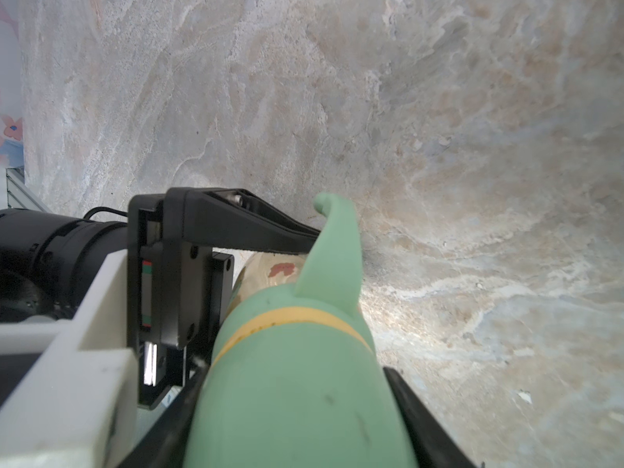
Please report the distance between the lens and the point at (132, 297). Round it.
About 12 cm.
I'd like the distance from the camera to the point at (367, 259). Round it.
Depth: 21 cm.
How far does the camera sit from the point at (64, 123)? Round it.
The depth is 37 cm.
Check which of the point at (445, 62) and the point at (190, 272) is farther from the camera.
The farther one is the point at (445, 62).
Find the distance between the point at (558, 98) and the camera. Round it.
Somewhere near 15 cm.
The point at (176, 194) closer than 16 cm to the lens?
yes
